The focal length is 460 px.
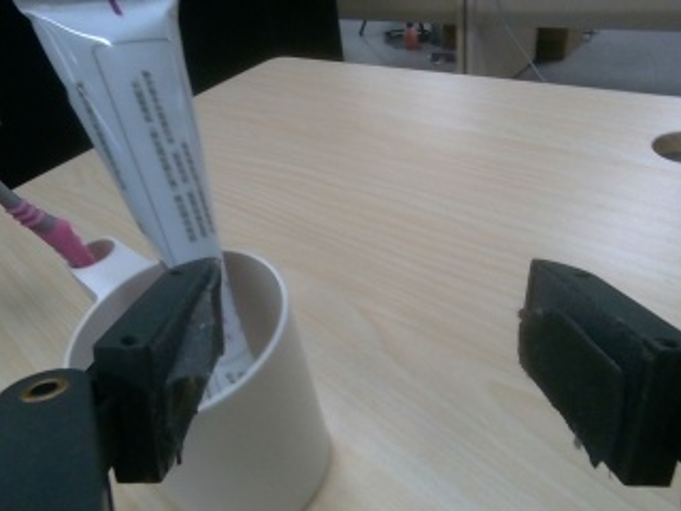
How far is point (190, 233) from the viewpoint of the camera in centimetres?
14.5

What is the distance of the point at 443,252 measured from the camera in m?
0.301

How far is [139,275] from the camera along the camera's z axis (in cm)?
17.6

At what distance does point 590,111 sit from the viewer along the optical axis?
1.334 ft

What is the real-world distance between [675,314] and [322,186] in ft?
0.835

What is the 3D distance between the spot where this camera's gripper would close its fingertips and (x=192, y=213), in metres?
0.065

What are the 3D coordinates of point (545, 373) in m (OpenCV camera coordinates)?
(0.039, 0.023, 0.090)

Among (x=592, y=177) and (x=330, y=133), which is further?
(x=330, y=133)

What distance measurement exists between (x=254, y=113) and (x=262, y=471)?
0.443m

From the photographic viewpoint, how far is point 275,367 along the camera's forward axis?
141mm

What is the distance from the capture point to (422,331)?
10.11 inches

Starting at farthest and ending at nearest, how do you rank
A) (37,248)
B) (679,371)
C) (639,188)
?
1. (37,248)
2. (639,188)
3. (679,371)

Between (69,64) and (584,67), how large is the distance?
7.888 ft

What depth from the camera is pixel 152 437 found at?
68mm

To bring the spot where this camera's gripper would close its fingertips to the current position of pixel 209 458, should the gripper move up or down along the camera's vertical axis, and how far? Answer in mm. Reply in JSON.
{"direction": "down", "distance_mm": 59}

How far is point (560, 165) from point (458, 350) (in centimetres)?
19.2

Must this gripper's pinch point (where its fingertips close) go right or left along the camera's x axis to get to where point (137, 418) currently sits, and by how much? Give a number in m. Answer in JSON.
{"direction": "left", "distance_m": 0.036}

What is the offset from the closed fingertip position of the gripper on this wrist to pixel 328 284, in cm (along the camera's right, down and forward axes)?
(-1.4, 1.2, 18.6)

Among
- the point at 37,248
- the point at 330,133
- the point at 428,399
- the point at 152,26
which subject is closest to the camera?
the point at 152,26

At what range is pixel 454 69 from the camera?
2.267 meters

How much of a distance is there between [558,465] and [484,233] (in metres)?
0.155

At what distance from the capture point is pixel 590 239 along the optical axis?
288mm

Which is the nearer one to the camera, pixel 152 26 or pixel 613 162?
pixel 152 26

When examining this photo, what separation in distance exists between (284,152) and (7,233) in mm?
271

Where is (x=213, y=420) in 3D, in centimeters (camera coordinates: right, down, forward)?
(-3.7, 4.8, 13.2)

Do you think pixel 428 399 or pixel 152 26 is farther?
pixel 428 399

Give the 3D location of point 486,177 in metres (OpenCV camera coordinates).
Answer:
(0.111, -0.059, 0.356)
